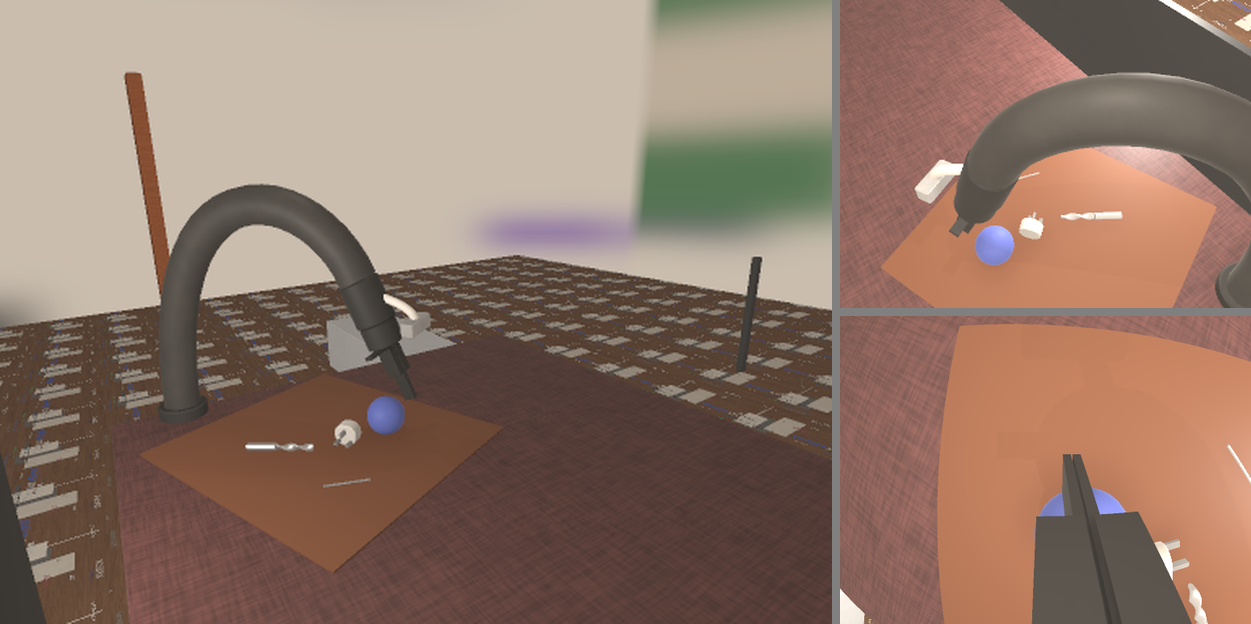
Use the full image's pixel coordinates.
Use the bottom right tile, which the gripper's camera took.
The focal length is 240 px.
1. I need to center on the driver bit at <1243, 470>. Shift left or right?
Right.
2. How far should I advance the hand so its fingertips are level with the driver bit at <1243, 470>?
Around 4 centimeters.
